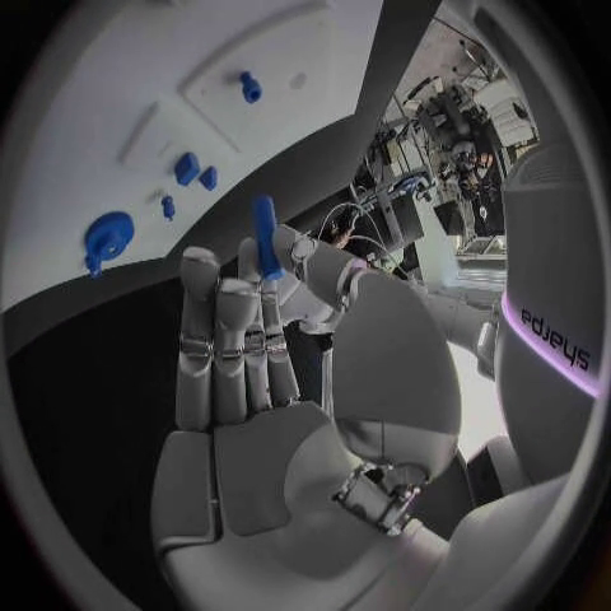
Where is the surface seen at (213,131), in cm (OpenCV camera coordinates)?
(-8.1, -12.7, 11.4)

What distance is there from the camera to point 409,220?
1.087m

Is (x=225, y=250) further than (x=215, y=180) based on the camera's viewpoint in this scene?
Yes

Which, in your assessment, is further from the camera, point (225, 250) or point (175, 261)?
point (225, 250)

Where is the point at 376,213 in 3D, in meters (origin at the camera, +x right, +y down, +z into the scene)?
(0.551, -0.538, 1.119)

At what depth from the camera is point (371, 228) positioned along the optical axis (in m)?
1.142

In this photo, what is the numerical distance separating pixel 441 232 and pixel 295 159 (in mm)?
3338

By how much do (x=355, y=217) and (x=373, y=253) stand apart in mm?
276

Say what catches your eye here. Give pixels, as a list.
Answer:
- slim blue peg (265,238)
- blue gear (107,238)

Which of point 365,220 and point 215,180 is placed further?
point 365,220

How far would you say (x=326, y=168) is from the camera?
0.344m

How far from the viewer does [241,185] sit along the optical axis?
0.239 meters

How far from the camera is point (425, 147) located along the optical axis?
5.794 feet

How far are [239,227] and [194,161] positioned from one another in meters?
0.306

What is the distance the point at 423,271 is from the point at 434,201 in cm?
106.5

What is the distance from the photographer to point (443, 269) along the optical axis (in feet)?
8.273

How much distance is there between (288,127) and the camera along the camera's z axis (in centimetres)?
16.5

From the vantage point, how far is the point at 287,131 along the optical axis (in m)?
0.171
